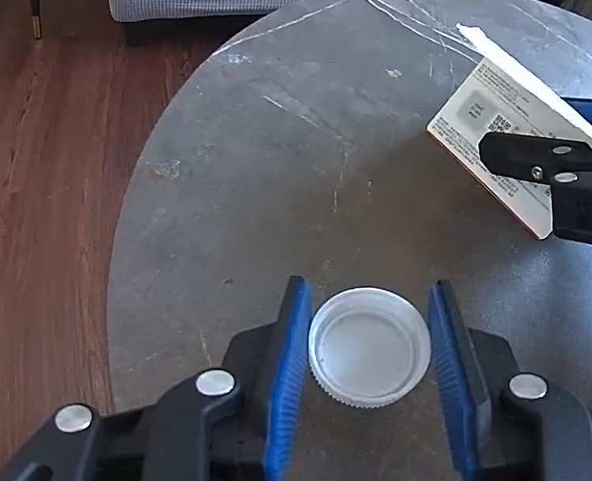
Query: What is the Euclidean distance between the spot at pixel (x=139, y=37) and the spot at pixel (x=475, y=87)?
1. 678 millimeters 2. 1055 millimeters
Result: 2.
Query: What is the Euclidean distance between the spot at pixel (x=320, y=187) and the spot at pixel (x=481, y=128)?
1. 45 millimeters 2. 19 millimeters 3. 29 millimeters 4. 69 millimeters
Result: 4.
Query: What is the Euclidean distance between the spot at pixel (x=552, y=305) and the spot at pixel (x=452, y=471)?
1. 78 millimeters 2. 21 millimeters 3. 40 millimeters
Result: 1.
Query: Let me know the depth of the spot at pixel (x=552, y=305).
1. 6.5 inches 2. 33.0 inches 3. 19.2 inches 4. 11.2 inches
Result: 1.
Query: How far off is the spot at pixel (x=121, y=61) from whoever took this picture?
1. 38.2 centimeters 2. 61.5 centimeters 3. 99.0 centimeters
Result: 3.
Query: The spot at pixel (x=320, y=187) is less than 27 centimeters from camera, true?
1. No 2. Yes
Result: 2.
